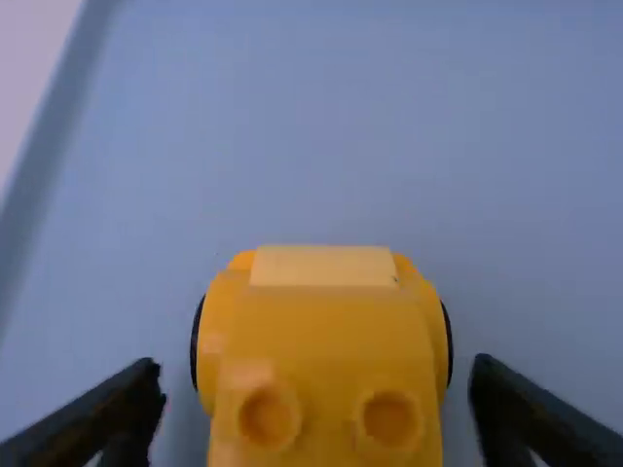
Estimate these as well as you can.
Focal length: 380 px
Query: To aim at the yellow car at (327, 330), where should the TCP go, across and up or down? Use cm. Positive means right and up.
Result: [+0.2, +2.1]
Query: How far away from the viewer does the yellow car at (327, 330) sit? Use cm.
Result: 7.9
